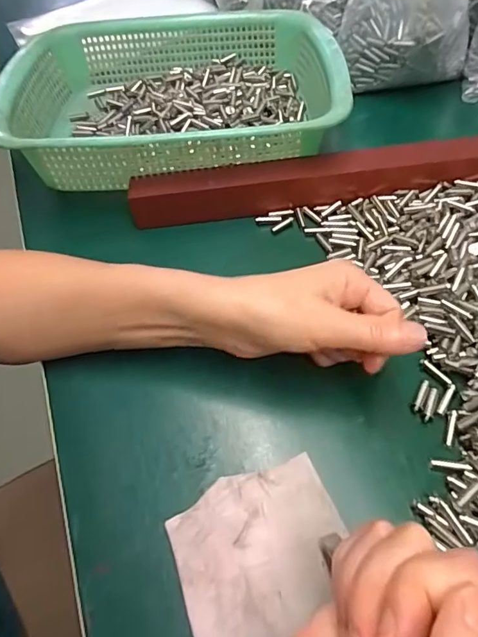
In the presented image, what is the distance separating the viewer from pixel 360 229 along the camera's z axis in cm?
36.4

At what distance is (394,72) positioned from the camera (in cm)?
43.3

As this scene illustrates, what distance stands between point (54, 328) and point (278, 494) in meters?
0.163

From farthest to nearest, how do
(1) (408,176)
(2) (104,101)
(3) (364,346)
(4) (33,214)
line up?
(2) (104,101) → (4) (33,214) → (1) (408,176) → (3) (364,346)

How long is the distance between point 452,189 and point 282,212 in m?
0.141

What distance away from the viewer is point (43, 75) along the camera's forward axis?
42.4 cm

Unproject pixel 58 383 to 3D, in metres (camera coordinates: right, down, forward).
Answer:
(-0.116, 0.037, 0.321)

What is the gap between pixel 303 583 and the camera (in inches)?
10.26

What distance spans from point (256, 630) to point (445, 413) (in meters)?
0.148

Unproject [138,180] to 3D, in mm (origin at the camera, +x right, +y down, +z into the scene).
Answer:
(-83, -116, 372)

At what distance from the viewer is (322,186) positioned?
14.84 inches

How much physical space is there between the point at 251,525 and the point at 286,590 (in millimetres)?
31

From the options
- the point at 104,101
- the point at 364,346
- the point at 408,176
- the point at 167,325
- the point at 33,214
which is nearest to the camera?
the point at 364,346

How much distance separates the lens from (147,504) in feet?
0.933

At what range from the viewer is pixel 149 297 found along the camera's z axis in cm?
28.3

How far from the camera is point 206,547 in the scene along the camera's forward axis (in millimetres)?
270

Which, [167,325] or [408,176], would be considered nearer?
[167,325]

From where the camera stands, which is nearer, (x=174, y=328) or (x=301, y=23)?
(x=174, y=328)

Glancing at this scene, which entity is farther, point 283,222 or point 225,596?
point 283,222

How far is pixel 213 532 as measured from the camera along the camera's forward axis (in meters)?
0.273

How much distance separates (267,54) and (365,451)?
0.401m

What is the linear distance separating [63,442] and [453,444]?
0.227 m

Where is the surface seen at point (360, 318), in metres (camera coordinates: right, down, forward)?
(0.065, -0.003, 0.258)
